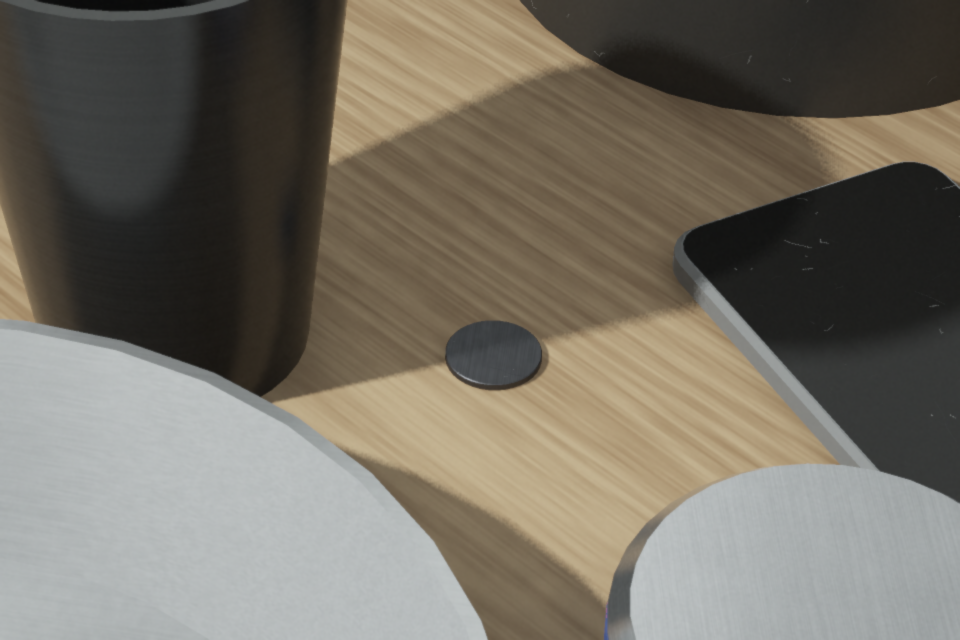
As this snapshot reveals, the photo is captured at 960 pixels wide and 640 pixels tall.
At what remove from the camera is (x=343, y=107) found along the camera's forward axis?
2.000 ft

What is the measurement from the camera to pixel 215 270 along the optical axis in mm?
490

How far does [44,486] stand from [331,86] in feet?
0.327

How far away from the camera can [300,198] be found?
1.622ft

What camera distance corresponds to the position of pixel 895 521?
45.4cm

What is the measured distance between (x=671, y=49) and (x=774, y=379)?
0.115 m

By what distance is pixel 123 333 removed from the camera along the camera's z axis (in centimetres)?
50.1

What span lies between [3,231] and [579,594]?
0.176m

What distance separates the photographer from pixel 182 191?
0.471m

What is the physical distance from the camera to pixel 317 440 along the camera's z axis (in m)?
0.453

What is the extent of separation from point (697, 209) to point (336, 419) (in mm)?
114

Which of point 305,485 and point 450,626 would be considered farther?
point 305,485

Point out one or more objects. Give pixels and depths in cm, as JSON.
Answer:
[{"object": "coin", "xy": [493, 355], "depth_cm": 53.6}]

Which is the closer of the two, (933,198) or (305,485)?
(305,485)

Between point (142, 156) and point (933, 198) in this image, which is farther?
point (933, 198)

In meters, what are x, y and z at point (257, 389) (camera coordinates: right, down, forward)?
(-0.049, 0.015, 0.525)

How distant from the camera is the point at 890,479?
462 mm

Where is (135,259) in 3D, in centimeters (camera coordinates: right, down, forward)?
(-7.0, -1.2, 48.3)
